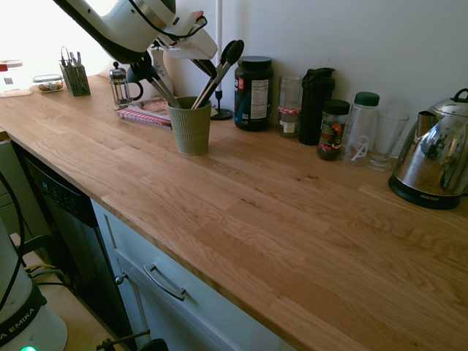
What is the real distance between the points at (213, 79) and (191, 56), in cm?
10.5
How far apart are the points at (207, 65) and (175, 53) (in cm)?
9.3
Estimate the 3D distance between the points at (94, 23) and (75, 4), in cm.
4.6
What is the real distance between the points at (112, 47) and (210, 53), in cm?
22.7
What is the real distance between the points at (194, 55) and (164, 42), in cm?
7.9
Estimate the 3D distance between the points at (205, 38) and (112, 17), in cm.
20.6
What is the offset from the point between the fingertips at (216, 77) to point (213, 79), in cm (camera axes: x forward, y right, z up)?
-0.6, -0.6, -0.8
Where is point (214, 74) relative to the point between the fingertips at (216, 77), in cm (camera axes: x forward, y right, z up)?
-1.7, -0.3, 0.0
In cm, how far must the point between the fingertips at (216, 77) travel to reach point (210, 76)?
2.1
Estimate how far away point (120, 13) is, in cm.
55.6
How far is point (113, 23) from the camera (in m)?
0.559
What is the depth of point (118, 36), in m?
0.561
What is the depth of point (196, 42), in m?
0.666
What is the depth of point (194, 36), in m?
0.663
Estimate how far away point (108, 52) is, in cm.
57.8
